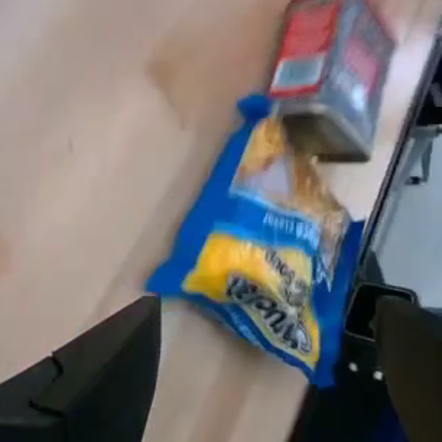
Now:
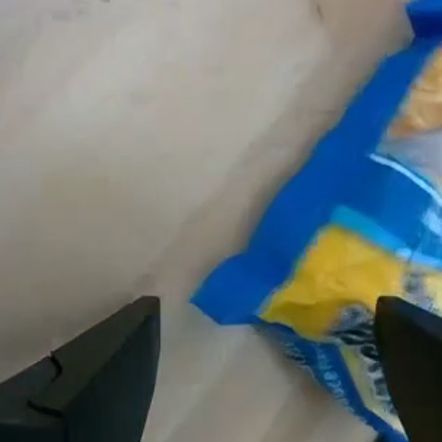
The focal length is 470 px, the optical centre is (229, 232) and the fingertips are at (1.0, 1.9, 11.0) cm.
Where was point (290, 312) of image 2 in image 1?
[201, 283]
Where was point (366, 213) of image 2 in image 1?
[232, 222]
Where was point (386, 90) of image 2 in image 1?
[232, 154]
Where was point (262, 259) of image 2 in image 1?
[180, 259]
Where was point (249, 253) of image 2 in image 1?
[172, 258]
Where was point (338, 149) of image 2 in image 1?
[212, 190]
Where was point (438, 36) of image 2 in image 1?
[256, 119]
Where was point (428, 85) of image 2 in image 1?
[252, 147]
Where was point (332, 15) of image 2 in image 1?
[191, 122]
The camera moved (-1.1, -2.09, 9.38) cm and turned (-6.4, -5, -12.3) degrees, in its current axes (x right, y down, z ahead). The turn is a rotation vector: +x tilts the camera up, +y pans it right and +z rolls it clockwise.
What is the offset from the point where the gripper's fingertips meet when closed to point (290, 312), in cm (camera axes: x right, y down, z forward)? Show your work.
Match in image 1: (201, 283)
Lens distortion: small
Corrected for the turn = (201, 283) rotated by (6.4, 5, 12.3) degrees = (237, 228)
Shift in y = 228 − 312 = -84 px
Pixels from centre = 228 − 232 = -4 px
Depth = (focal length × move down − pixels from centre × move ahead) / shift = (470 × (-2.09) − (-4) × 9.38) / (-84) = (-982.3 − (-37.52)) / (-84) = -944.78 / (-84) = 11.2 cm
Right of the camera = (x − centre x) × depth / focal length = (290 − 229) × 11.2 / 470 = 1.5 cm
Down from the camera = (y − centre y) × depth / focal length = (312 − 232) × 11.2 / 470 = 1.9 cm
Offset = (right, down, depth) − fingertips = (1.5, 1.9, 11.2) − (1.0, 1.9, 11.0) = (0.5, 0.0, 0.2) cm
Would the fingertips close on that exact spot? yes
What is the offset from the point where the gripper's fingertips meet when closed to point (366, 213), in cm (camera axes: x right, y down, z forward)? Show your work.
Match in image 1: (232, 222)
Lens distortion: small
Corrected for the turn = (232, 222) rotated by (6.4, 5, 12.3) degrees = (281, 175)
Shift in x = 281 − 366 = -85 px
Pixels from centre = 281 − 229 = 52 px
Depth = (focal length × move right − pixels from centre × move ahead) / shift = (470 × (-1.1) − 52 × 9.38) / (-85) = (-517 − 487.76) / (-85) = -1004.76 / (-85) = 11.8 cm
Right of the camera = (x − centre x) × depth / focal length = (366 − 229) × 11.8 / 470 = 3.4 cm
Down from the camera = (y − centre y) × depth / focal length = (213 − 232) × 11.8 / 470 = -0.5 cm
Offset = (right, down, depth) − fingertips = (3.4, -0.5, 11.8) − (1.0, 1.9, 11.0) = (2.4, -2.4, 0.8) cm
Would the fingertips close on that exact spot? no
